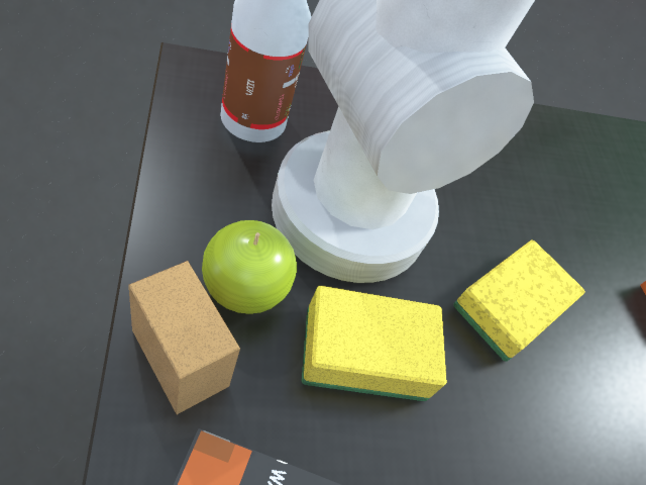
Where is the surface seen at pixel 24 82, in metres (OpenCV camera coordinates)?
(-0.658, -0.353, 1.283)

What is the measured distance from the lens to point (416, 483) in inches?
14.07

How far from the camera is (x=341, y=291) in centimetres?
38.1

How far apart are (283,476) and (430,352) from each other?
11.8 cm

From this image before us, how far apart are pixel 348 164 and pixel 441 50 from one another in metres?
0.103

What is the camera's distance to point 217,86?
0.506 metres

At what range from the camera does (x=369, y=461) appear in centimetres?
35.8

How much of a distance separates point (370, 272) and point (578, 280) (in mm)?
190

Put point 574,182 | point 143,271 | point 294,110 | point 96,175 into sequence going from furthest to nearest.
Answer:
point 96,175, point 574,182, point 294,110, point 143,271

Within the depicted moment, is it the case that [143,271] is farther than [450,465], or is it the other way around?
[143,271]

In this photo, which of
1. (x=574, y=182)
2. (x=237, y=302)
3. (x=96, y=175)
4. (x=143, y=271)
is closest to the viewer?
(x=237, y=302)

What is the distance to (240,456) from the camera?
0.329 metres

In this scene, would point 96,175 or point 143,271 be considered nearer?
point 143,271

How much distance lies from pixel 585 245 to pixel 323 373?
282mm

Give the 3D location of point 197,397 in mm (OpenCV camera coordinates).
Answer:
(-74, 91, 342)

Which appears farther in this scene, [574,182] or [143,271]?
[574,182]

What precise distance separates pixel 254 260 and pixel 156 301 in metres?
0.065

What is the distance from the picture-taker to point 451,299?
0.439m

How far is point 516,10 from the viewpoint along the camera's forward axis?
0.275 meters

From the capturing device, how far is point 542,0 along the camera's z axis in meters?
2.012

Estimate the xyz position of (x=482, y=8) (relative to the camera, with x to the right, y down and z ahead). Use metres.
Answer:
(0.074, -0.108, 0.268)

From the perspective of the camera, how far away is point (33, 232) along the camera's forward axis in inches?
42.94

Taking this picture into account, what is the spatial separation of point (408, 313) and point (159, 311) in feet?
0.525
